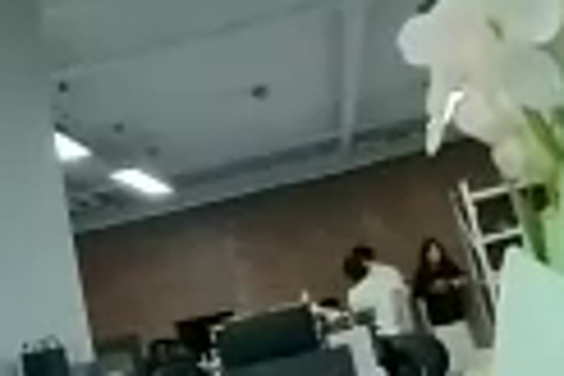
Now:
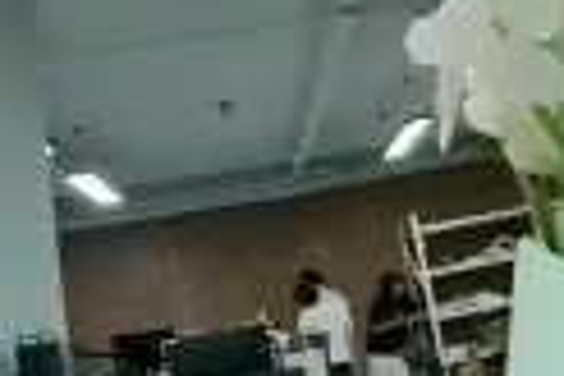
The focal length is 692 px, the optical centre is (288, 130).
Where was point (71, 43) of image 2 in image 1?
[89, 51]
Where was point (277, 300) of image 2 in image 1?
[329, 276]
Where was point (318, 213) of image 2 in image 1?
[367, 187]
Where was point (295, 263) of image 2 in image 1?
[348, 238]
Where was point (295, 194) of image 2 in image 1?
[341, 171]
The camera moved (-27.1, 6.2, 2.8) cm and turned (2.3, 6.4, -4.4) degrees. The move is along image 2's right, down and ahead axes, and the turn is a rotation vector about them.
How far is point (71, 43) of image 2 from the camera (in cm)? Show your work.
Match in image 1: (89, 51)
Lens distortion: too large to triangulate
Depth by eye ≈ 298.7 cm
